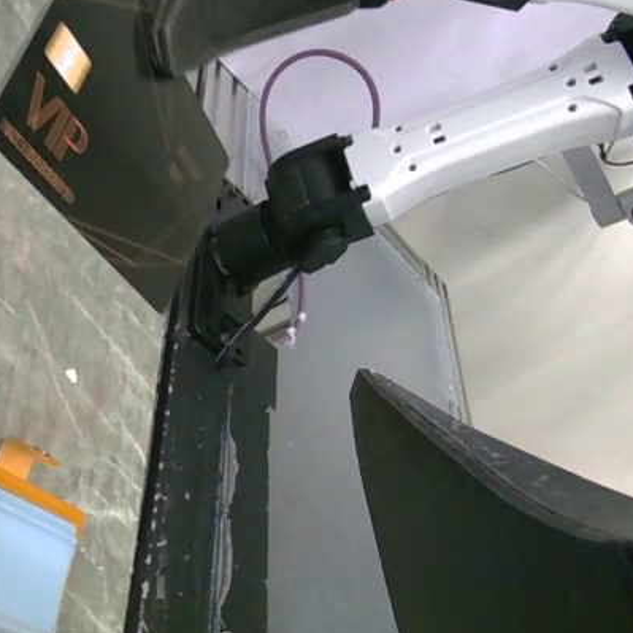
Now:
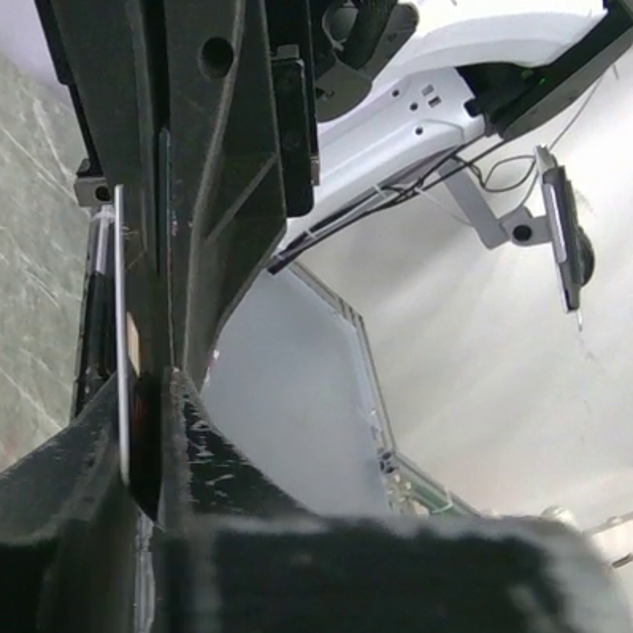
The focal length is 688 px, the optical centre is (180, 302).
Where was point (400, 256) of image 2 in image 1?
[494, 224]
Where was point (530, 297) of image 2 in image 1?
[627, 281]
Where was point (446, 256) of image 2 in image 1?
[545, 228]
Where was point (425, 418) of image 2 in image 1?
[495, 392]
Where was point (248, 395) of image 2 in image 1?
[331, 362]
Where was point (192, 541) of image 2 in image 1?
on the gripper
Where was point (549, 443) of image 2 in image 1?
[623, 430]
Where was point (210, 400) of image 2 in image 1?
[294, 364]
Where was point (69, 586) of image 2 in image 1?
on the gripper
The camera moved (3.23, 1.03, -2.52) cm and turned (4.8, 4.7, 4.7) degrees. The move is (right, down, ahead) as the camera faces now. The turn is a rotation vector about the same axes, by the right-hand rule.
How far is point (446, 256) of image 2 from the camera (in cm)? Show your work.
Match in image 1: (545, 228)
Lens distortion: small
Corrected for the turn = (545, 228) rotated by (-4.8, -4.7, -4.7) degrees = (469, 262)
Disparity in x = 469 − 446 = 23 px
Pixels from centre = 469 − 180 = 289 px
Depth = (focal length × move right − pixels from centre × move ahead) / disparity = (688 × 3.23 − 289 × (-2.52)) / 23 = (2222.24 − (-728.28)) / 23 = 2950.52 / 23 = 128.3 cm
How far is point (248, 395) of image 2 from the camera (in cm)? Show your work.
Match in image 1: (331, 362)
Lens distortion: small
Corrected for the turn = (331, 362) rotated by (-4.8, -4.7, -4.7) degrees = (281, 409)
Disparity in x = 281 − 248 = 33 px
Pixels from centre = 281 − 180 = 101 px
Depth = (focal length × move right − pixels from centre × move ahead) / disparity = (688 × 3.23 − 101 × (-2.52)) / 33 = (2222.24 − (-254.52)) / 33 = 2476.76 / 33 = 75.1 cm
